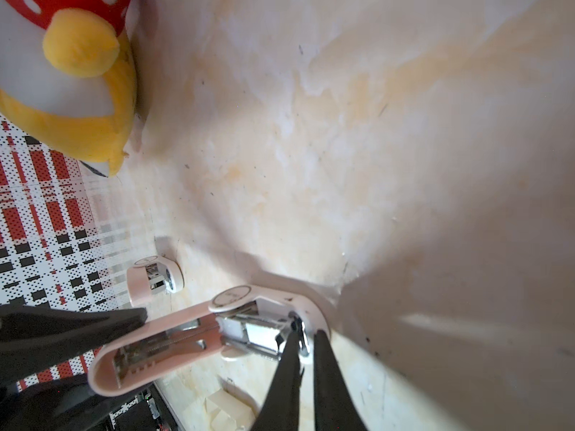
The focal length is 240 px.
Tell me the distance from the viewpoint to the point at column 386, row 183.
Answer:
0.070 m
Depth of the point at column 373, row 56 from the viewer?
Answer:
0.065 m
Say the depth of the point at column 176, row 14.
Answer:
0.136 m
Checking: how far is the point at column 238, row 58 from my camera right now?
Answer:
0.106 m
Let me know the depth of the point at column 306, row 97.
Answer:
0.084 m
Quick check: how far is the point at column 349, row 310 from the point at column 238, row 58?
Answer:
0.110 m
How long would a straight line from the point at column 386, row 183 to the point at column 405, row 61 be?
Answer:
0.030 m
